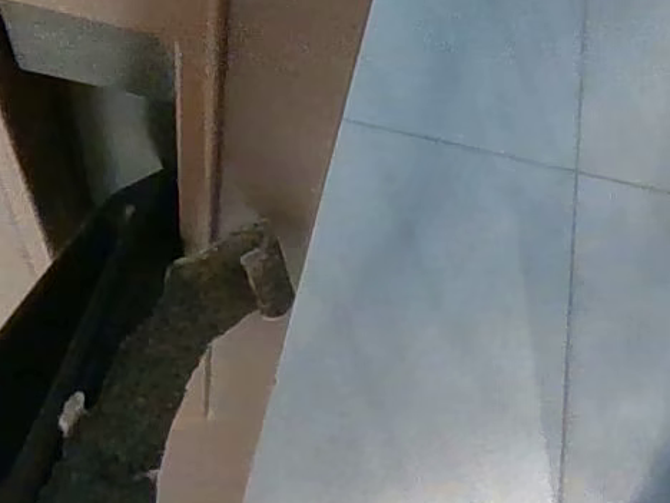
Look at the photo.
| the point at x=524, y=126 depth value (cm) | 156.9 |
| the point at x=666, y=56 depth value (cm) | 168.7 |
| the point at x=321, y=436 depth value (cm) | 130.9 |
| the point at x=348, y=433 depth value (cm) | 131.6 |
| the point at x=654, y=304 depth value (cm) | 147.8 |
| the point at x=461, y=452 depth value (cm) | 133.0 |
